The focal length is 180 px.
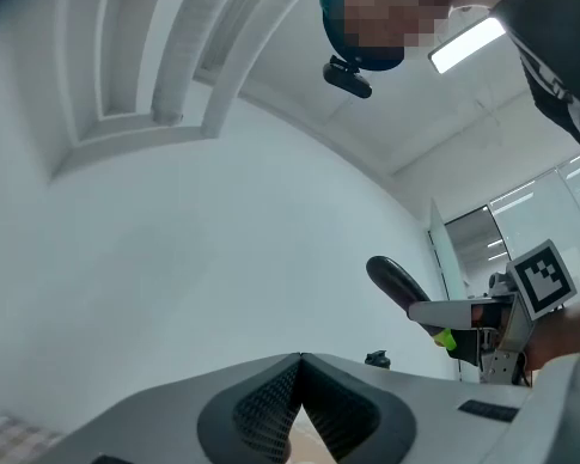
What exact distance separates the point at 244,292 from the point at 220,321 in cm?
11.9

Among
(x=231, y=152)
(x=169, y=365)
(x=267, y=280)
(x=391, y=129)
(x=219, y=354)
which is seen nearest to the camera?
(x=169, y=365)

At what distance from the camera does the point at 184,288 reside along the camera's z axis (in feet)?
1.53

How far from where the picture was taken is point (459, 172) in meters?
2.09

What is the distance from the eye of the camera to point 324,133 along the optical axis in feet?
7.02

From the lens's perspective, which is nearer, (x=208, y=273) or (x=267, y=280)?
(x=208, y=273)

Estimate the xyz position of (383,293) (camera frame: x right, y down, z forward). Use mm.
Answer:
(573, 368, 976)

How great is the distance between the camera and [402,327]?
946 millimetres

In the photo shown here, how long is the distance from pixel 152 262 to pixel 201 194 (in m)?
0.30

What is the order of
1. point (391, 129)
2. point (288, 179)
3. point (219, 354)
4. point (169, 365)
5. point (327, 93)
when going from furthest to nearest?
point (391, 129) > point (327, 93) > point (288, 179) > point (219, 354) > point (169, 365)

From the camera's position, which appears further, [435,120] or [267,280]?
[435,120]

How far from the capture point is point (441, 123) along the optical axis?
2.02 metres

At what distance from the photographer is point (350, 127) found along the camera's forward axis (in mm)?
2317

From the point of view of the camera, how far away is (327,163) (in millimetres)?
1337

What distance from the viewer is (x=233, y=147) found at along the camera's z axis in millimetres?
862

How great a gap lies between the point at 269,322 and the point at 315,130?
6.702 ft

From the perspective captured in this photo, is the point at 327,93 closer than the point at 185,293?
No

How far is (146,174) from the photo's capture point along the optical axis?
561mm

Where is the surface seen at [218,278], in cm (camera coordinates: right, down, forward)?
(-22.7, 13.9, 53.6)

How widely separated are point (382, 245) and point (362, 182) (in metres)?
0.67

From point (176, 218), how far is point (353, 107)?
2.47m

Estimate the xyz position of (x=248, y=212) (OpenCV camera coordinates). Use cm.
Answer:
(-16.7, -8.0, 72.1)

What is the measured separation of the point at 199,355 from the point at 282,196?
2.389 feet
